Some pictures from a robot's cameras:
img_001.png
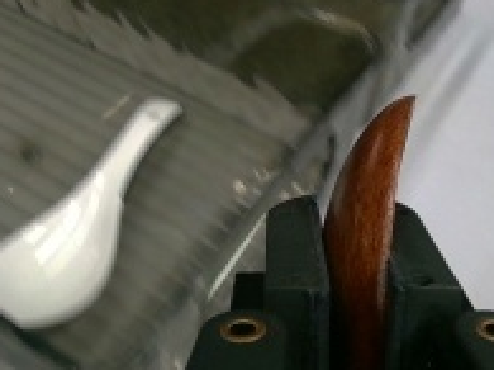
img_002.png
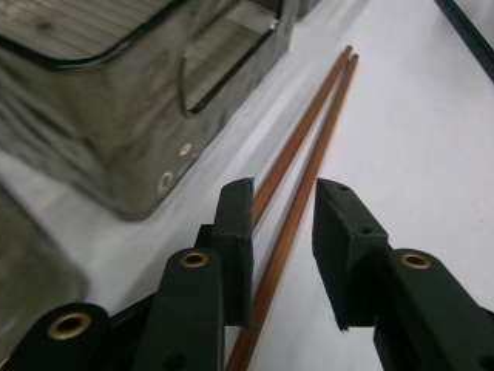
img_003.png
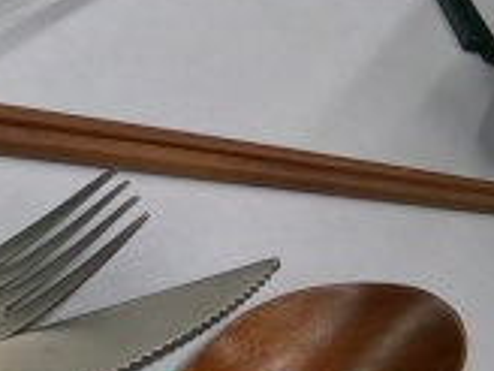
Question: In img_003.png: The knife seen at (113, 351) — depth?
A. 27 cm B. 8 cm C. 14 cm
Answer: C

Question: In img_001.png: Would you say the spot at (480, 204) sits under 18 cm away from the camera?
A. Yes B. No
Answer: B

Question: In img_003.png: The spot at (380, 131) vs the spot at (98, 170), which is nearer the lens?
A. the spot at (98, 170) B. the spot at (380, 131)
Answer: A

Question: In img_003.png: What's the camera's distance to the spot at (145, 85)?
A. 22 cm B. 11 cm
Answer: A

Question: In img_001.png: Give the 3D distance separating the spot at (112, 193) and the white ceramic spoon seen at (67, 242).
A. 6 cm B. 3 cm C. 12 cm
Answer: B

